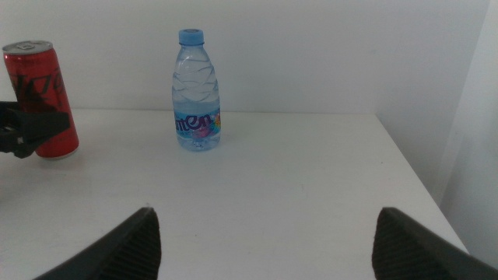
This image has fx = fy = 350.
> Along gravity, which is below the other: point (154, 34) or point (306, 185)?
point (306, 185)
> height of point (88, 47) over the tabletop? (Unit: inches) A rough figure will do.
4
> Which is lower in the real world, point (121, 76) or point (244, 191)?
point (244, 191)
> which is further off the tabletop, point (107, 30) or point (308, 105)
point (107, 30)
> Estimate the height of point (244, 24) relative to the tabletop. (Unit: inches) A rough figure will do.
6
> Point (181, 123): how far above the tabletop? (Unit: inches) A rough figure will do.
2
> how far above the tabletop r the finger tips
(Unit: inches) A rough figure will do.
7
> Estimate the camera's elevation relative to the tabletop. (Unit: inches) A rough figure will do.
10
